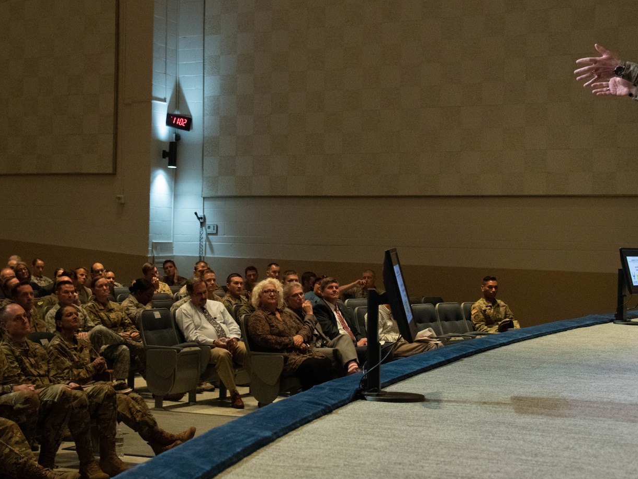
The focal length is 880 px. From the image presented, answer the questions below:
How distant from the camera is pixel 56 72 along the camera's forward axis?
1416cm

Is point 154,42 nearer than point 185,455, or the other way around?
point 185,455

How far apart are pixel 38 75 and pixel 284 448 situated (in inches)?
516

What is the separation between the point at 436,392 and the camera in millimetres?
3338

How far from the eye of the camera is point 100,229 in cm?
1388

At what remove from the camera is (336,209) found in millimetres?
13045

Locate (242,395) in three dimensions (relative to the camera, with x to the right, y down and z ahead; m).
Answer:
(-0.70, 1.43, 8.13)

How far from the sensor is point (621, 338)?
5250 mm

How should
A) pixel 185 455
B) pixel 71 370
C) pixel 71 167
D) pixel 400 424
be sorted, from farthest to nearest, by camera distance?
pixel 71 167, pixel 71 370, pixel 400 424, pixel 185 455

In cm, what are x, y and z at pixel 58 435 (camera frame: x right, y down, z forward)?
(-148, 111, 499)

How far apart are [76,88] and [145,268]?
5100 mm

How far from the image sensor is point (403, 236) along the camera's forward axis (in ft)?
41.6

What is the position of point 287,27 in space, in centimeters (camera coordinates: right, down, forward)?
(-47, -320, 1323)

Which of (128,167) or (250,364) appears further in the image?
(128,167)

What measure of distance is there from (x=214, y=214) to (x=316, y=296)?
5637mm

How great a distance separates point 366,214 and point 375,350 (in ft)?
32.0

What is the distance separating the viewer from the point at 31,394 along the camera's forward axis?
4819 millimetres

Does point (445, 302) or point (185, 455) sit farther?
point (445, 302)

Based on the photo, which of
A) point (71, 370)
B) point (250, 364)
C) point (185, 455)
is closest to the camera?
point (185, 455)

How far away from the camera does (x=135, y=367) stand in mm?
7476

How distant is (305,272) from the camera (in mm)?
12584

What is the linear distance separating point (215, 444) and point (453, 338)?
5454 mm

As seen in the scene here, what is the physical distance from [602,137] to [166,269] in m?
6.08
